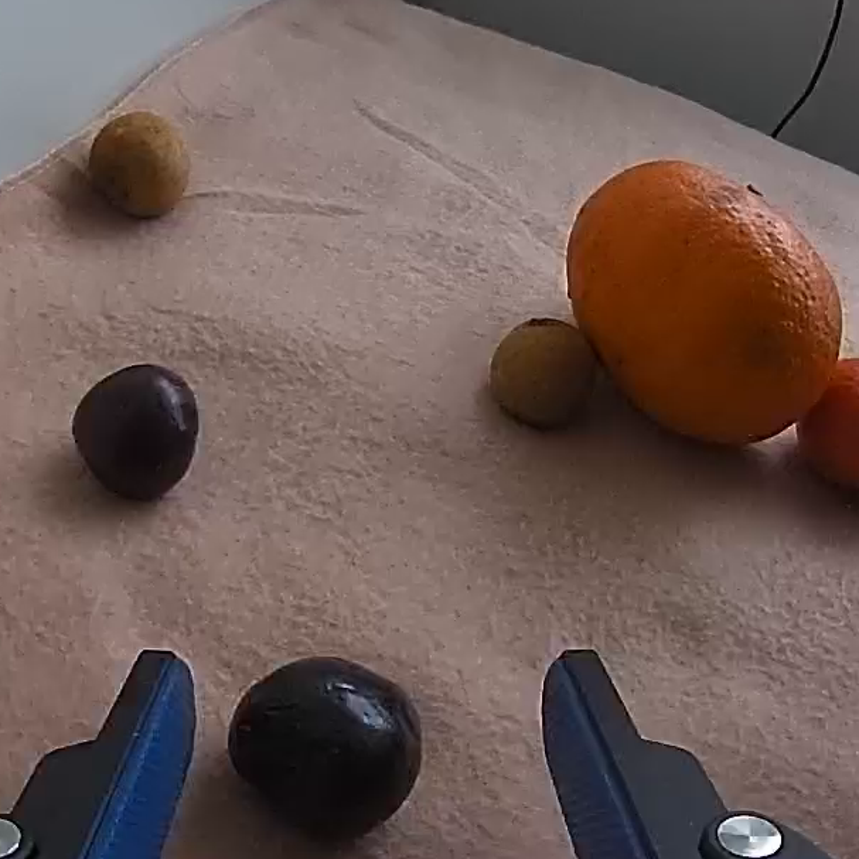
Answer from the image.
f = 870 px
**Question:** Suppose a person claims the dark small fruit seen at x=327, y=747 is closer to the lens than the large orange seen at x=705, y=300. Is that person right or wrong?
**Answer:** right

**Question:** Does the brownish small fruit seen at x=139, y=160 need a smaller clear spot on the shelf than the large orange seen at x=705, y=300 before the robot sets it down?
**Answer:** yes

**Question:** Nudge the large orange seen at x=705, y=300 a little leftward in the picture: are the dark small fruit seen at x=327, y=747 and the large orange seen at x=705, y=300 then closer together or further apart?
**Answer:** closer together

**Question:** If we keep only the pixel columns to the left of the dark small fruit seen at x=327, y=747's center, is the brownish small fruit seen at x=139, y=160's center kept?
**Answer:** yes

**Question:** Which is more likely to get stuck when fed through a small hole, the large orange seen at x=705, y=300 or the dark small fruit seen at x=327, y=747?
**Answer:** the large orange

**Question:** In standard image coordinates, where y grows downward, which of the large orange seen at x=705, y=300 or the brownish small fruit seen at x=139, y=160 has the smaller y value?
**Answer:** the brownish small fruit

